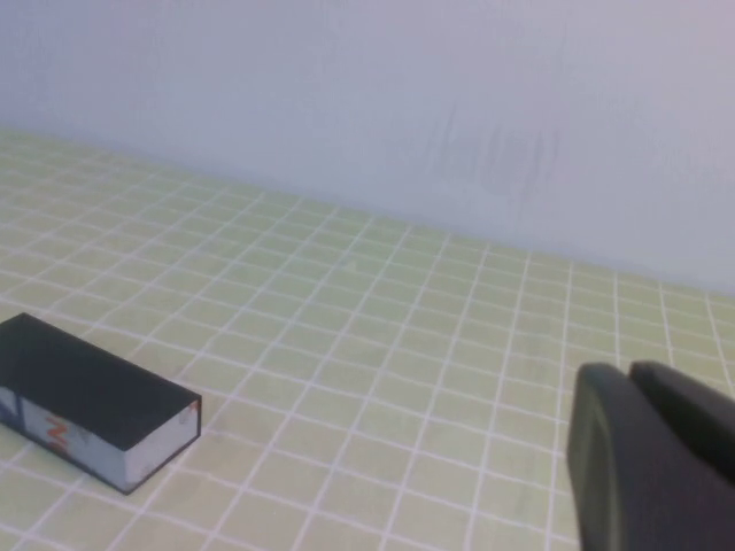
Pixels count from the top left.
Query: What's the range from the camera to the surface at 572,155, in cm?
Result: 73.8 cm
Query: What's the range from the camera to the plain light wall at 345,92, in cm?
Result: 77.8 cm
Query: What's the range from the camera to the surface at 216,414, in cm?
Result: 50.5 cm
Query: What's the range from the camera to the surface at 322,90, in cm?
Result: 78.5 cm
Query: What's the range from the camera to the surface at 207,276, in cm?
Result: 67.1 cm
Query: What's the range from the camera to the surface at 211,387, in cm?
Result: 53.0 cm
